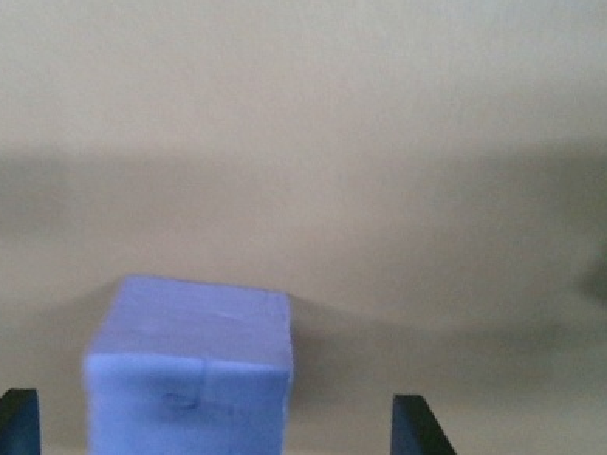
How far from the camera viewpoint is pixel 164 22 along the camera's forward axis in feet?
0.649

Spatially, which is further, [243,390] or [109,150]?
[109,150]

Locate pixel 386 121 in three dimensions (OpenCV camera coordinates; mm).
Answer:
(29, -37, 212)

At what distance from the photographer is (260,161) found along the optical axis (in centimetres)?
21.4

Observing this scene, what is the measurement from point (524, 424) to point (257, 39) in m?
0.183

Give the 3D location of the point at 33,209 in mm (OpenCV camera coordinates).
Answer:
(-100, -7, 214)

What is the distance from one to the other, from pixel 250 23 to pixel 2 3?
0.279 ft

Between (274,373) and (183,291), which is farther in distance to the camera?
(183,291)

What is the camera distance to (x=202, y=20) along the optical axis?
0.198 meters

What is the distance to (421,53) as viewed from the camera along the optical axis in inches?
8.11

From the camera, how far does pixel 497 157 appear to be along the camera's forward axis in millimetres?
218

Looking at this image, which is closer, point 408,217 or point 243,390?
point 243,390

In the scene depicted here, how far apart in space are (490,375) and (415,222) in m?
0.070

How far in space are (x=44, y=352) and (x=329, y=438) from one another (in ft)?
0.390

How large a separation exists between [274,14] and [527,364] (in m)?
0.163

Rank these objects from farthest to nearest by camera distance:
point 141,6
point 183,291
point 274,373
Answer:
point 183,291 > point 141,6 > point 274,373

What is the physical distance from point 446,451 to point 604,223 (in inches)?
5.39

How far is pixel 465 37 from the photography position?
0.674 ft

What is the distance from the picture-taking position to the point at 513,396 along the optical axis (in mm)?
247

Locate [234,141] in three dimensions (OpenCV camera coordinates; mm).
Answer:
(-25, -31, 211)

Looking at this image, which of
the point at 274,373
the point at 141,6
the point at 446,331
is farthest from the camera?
the point at 446,331

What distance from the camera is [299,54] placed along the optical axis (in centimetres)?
20.4

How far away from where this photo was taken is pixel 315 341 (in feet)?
0.772
